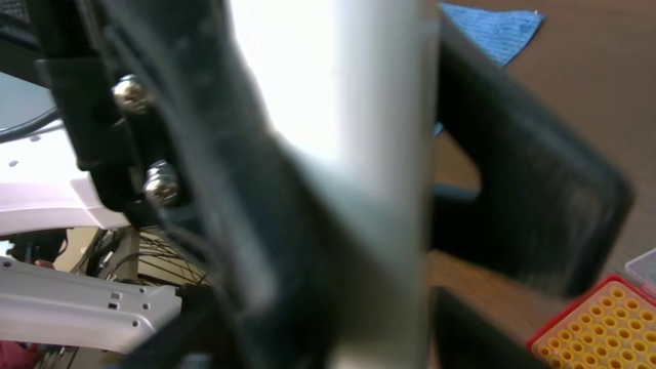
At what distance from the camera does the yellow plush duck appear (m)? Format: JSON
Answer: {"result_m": null}
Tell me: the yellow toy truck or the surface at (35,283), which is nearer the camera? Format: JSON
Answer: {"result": null}
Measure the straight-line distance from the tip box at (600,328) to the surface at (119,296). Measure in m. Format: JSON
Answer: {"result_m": 0.398}
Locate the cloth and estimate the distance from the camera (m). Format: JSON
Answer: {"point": [492, 26], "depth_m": 0.493}
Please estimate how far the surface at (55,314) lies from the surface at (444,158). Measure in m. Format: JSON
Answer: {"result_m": 0.442}
